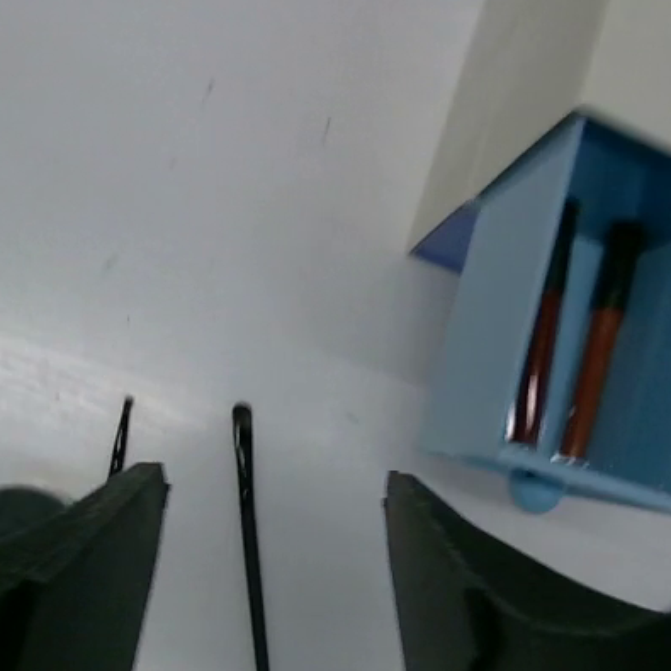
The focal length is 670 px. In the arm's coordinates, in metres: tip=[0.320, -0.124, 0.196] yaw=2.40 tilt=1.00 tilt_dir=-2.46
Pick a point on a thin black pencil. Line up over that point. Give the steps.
Thin black pencil: pixel (242, 415)
Going straight down, the gripper lands at: (206, 478)
Gap right in the image ≈ 0.017 m
Gap up in the image ≈ 0.032 m
Image right, in the arm's axes = (cos(yaw), sin(yaw)) = (cos(2.40), sin(2.40)) = (-0.737, 0.675)
Image up, in the arm's axes = (-sin(yaw), cos(yaw)) = (-0.675, -0.737)
Move = gap right * image right + gap up * image up = 0.017 * (-0.737, 0.675) + 0.032 * (-0.675, -0.737) = (-0.034, -0.012) m
New position = tip + move = (0.320, -0.124) + (-0.034, -0.012) = (0.286, -0.136) m
Length of the move = sqrt((-0.034)^2 + (-0.012)^2) = 0.036 m
Lined up already (within 0.02 m)? 0.036 >= 0.02, so no
